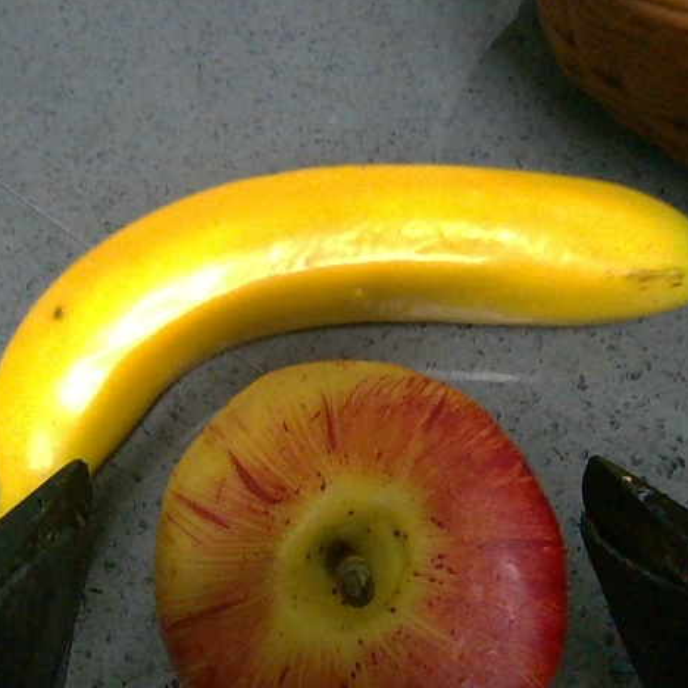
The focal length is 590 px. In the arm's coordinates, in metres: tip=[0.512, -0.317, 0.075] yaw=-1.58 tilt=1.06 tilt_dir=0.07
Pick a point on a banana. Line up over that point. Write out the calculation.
Banana: pixel (330, 246)
Spot straight below the gripper: (324, 466)
Error right in the image ≈ 0.002 m
Error up in the image ≈ 0.056 m
Image right, in the arm's axes = (cos(yaw), sin(yaw)) = (cos(-1.58), sin(-1.58)) = (-0.009, -1.000)
Image up, in the arm's axes = (-sin(yaw), cos(yaw)) = (1.000, -0.009)
Move = error right * image right + error up * image up = 0.002 * (-0.009, -1.000) + 0.056 * (1.000, -0.009) = (0.056, -0.003) m
Target = tip + move = (0.512, -0.317) + (0.056, -0.003) = (0.568, -0.320) m
Distance to move = sqrt(0.056^2 + (-0.003)^2) = 0.056 m
Lined up before the move (within 0.02 m)? 0.056 >= 0.02, so no
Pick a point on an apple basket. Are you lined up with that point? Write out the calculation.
Apple basket: pixel (653, 49)
Spot straight below the gripper: (324, 466)
Error right in the image ≈ 0.083 m
Error up in the image ≈ 0.101 m
Image right, in the arm's axes = (cos(yaw), sin(yaw)) = (cos(-1.58), sin(-1.58)) = (-0.009, -1.000)
Image up, in the arm's axes = (-sin(yaw), cos(yaw)) = (1.000, -0.009)
Move = error right * image right + error up * image up = 0.083 * (-0.009, -1.000) + 0.101 * (1.000, -0.009) = (0.100, -0.084) m
Target = tip + move = (0.512, -0.317) + (0.100, -0.084) = (0.612, -0.401) m
Distance to move = sqrt(0.100^2 + (-0.084)^2) = 0.131 m
Lined up (within 0.02 m)? 0.131 >= 0.02, so no
